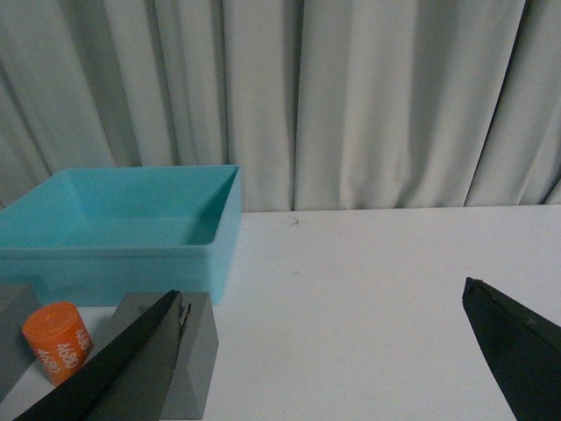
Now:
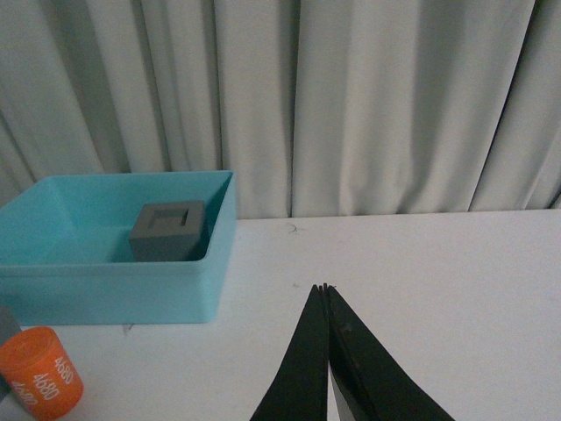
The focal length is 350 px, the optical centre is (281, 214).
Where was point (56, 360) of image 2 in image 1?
[77, 332]
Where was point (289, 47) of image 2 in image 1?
[293, 48]
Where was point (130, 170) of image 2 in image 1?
[140, 164]
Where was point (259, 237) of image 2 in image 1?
[262, 228]
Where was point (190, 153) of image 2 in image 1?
[198, 147]
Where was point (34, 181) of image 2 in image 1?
[50, 174]
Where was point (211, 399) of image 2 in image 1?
[219, 372]
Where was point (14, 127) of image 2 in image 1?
[33, 122]
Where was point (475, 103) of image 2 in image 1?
[469, 101]
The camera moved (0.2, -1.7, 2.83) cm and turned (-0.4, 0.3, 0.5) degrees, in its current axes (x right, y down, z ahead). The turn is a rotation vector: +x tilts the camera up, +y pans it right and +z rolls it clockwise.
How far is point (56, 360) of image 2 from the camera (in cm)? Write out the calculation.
Match in image 1: (77, 332)
Lens distortion: small
Without the rotation = (77, 332) rotated by (0.4, -0.3, -0.5) degrees = (76, 331)
Parallax in y = 331 - 360 = -29 px
Pixels from centre = 331 - 214 = 117 px
Depth = (focal length × move down - pixels from centre × move ahead) / parallax = (350 × (-1.7) - 117 × 2.83) / (-29) = (-595 - 331.11) / (-29) = -926.11 / (-29) = 31.9 cm
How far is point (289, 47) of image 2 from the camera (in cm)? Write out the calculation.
Match in image 1: (293, 48)
Lens distortion: small
Without the rotation = (293, 48) rotated by (0.4, -0.3, -0.5) degrees = (290, 45)
Parallax in y = 45 - 47 = -2 px, too small to triangulate
Estimated depth ≈ 48.9 cm
